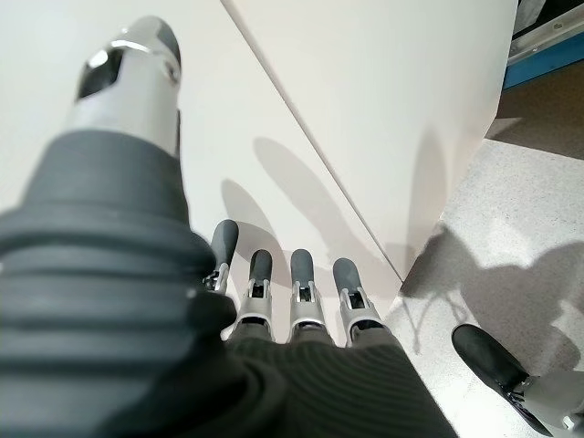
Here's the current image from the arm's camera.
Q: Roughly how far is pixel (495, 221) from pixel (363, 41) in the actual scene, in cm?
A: roughly 55.1 centimetres
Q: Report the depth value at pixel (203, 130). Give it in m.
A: roughly 0.138 metres
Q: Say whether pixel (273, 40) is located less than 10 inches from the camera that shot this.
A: yes
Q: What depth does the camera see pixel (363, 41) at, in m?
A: roughly 0.201 metres
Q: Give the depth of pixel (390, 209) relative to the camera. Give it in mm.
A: roughly 362 millimetres
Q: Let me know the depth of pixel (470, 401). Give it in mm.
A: roughly 487 millimetres
